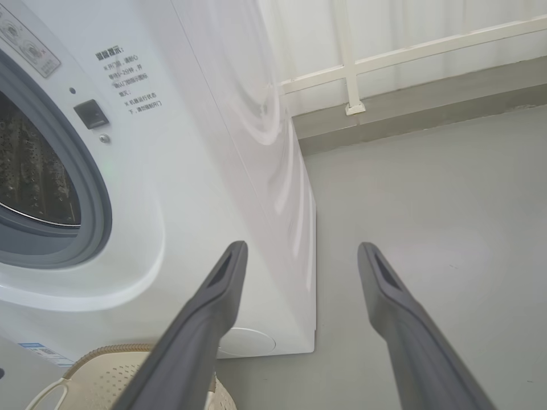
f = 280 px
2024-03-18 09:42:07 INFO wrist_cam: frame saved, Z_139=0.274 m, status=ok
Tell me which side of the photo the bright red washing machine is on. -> Left, but it's white
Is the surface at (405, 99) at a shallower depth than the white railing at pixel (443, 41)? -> No.
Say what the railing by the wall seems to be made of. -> Painted metal
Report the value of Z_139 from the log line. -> The log line gives Z_139 as 0.274 m.
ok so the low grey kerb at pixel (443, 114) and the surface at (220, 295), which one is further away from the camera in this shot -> The low grey kerb at pixel (443, 114).
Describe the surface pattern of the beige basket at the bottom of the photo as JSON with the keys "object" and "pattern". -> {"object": "beige basket", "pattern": "small holes"}
